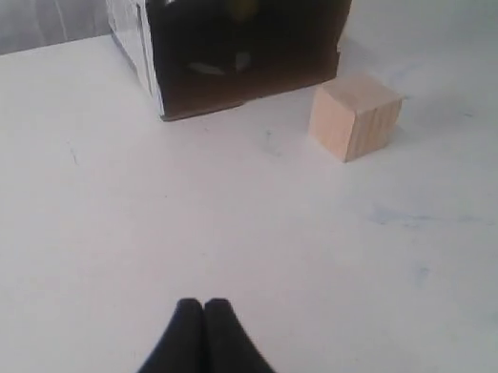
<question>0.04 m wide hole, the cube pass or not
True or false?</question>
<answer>false</answer>
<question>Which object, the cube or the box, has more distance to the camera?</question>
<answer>box</answer>
